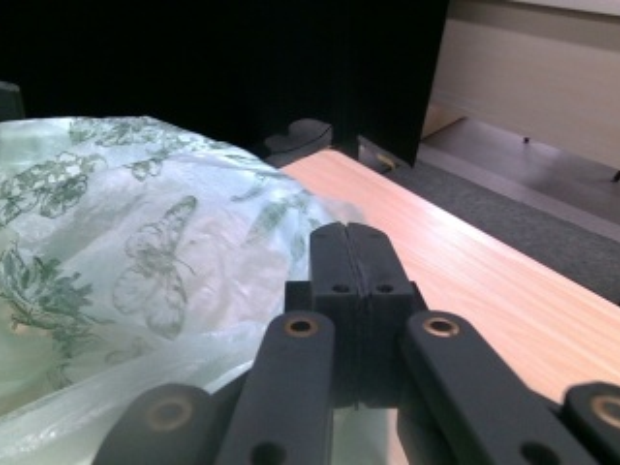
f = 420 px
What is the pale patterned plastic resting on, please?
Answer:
A light wooden tabletop
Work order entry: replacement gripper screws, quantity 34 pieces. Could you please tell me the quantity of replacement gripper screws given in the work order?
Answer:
The work order lists 34 pieces.
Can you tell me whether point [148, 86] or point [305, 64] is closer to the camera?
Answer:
Point [148, 86].
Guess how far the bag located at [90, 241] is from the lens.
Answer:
0.16 meters.
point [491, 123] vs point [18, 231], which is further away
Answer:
Point [491, 123].
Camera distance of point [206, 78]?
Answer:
1.41 meters.
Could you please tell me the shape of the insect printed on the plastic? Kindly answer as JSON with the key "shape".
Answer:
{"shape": "butterfly"}
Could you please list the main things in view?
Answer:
Patterned plastic bag, wooden table, black gripper, dark screen-like panel, grey floor
